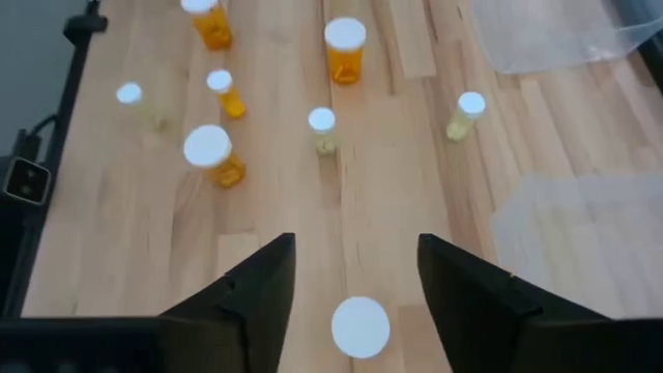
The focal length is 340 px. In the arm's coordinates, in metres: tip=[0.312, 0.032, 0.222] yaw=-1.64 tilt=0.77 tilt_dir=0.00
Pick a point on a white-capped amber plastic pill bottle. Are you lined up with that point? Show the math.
White-capped amber plastic pill bottle: pixel (361, 325)
Spot straight below the gripper: (357, 298)
Offset right in the image ≈ 0.002 m
Offset up in the image ≈ -0.020 m
Image right, in the arm's axes = (cos(yaw), sin(yaw)) = (cos(-1.64), sin(-1.64)) = (-0.069, -0.998)
Image up, in the arm's axes = (-sin(yaw), cos(yaw)) = (0.998, -0.069)
Move = offset right × image right + offset up × image up = 0.002 × (-0.069, -0.998) + (-0.020) × (0.998, -0.069) = (-0.020, -0.001) m
Target = tip + move = (0.312, 0.032) + (-0.020, -0.001) = (0.292, 0.031) m
Distance to move = √((-0.020)² + (-0.001)²) = 0.02002 m
Lined up (within 0.02 m)? 0.02002 ≥ 0.02, so no
